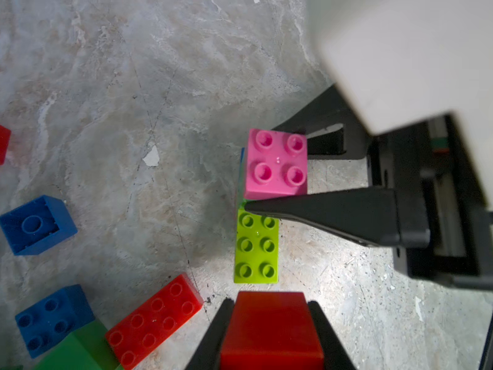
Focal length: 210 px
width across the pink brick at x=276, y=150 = 33mm
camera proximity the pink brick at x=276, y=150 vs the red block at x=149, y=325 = the pink brick
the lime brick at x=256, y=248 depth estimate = 140mm
